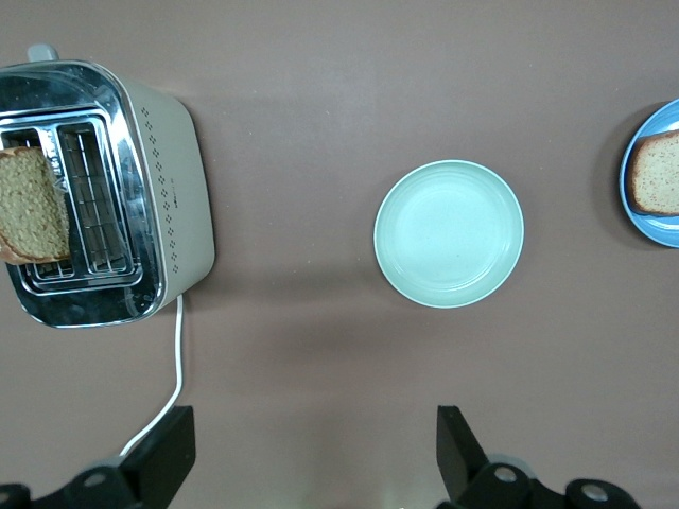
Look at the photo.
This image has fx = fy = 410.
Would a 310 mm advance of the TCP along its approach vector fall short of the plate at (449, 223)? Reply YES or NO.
YES
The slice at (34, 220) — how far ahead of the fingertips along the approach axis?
220 mm
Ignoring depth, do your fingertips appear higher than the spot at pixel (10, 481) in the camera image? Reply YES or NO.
YES
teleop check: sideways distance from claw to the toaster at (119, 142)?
193 mm to the left
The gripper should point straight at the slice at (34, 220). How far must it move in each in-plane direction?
276 mm to the left, 80 mm up
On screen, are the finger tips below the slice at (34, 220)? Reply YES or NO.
YES
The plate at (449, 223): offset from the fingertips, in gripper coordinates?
154 mm to the right, 76 mm up, 403 mm forward
